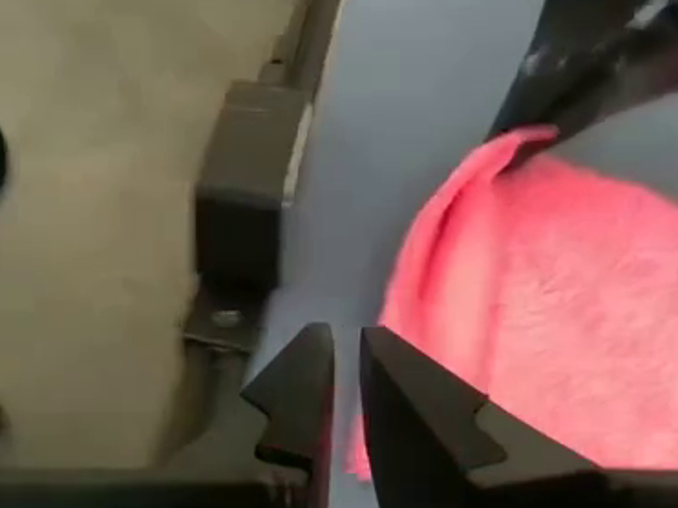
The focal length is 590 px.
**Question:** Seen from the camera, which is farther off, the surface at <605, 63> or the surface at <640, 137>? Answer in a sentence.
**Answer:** The surface at <640, 137> is more distant.

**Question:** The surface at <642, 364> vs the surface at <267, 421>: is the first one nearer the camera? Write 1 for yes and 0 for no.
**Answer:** 0

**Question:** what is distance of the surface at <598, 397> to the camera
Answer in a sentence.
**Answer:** The depth is 0.201 metres.

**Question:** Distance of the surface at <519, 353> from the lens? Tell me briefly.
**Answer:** Looks like 0.205 metres.

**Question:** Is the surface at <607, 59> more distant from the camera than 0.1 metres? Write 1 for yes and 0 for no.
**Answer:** 1

